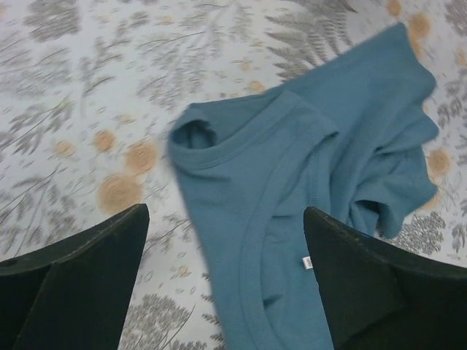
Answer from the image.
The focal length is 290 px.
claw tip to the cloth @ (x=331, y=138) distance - 0.20 metres
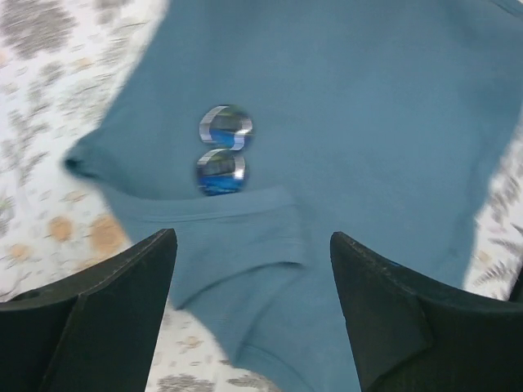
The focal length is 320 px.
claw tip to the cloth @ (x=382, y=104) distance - 0.22 metres
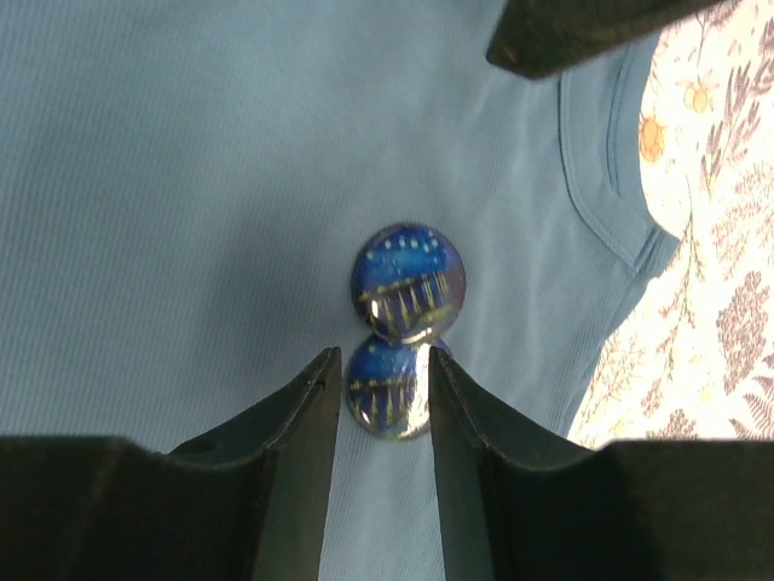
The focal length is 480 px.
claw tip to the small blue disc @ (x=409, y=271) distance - 0.04 metres
